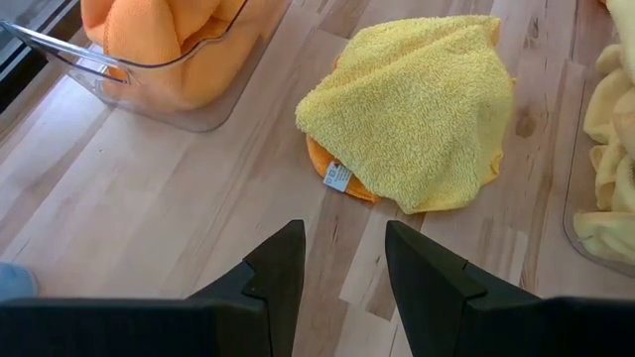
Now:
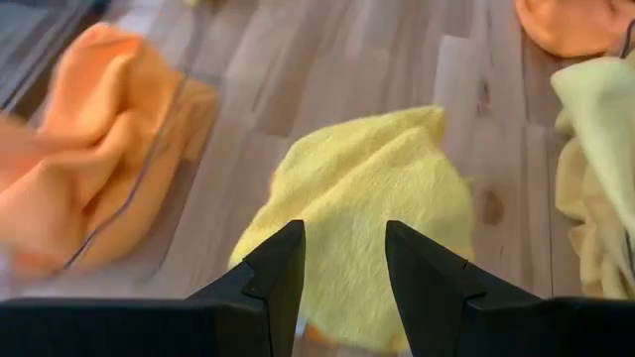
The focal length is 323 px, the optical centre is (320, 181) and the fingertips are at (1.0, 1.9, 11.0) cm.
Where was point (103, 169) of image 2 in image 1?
[202, 10]
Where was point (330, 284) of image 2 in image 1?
[380, 138]
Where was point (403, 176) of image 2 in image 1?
[459, 60]
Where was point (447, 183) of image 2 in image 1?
[496, 73]
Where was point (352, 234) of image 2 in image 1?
[410, 96]
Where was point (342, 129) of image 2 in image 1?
[407, 23]
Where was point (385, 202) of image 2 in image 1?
[441, 76]
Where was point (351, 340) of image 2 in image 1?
[389, 195]
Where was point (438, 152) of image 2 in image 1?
[492, 48]
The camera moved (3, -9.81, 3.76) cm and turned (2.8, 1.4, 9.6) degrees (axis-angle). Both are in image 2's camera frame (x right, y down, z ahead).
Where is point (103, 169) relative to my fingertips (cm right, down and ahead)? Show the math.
Same point in image 1: (202, 10)
Lens distortion: small
With the camera's turn undone = (202, 10) rotated by (-2.8, -1.4, -9.6) degrees = (170, 50)
Shift in y = 50 - 169 = -119 px
Pixels from centre = 50 - 181 = -131 px
Depth = (focal length * move down - pixels from centre * move ahead) / shift = (323 * (-9.81) - (-131) * 3.76) / (-119) = (-3168.63 - (-492.56)) / (-119) = -2676.07 / (-119) = 22.5 cm
Right of the camera: about -15.3 cm
Down from the camera: about -0.9 cm
From the fingertips = (right, down, depth) - fingertips = (-15.3, -0.9, 22.5) - (1.0, 1.9, 11.0) = (-16.3, -2.8, 11.5) cm
Between the fingers? no
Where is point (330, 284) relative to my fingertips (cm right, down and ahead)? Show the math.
Same point in image 1: (380, 138)
Lens distortion: small
With the camera's turn undone = (380, 138) rotated by (-2.8, -1.4, -9.6) degrees = (365, 145)
Shift in y = 145 - 284 = -139 px
Pixels from centre = 145 - 181 = -36 px
Depth = (focal length * move down - pixels from centre * move ahead) / shift = (323 * (-9.81) - (-36) * 3.76) / (-139) = (-3168.63 - (-135.36)) / (-139) = -3033.27 / (-139) = 21.8 cm
Right of the camera = (x - centre x) * depth / focal length = (330 - 320) * 21.8 / 323 = 0.7 cm
Down from the camera = (y - centre y) * depth / focal length = (284 - 181) * 21.8 / 323 = 7.0 cm
From the fingertips = (right, down, depth) - fingertips = (0.7, 7.0, 21.8) - (1.0, 1.9, 11.0) = (-0.3, 5.1, 10.8) cm
Between the fingers? no
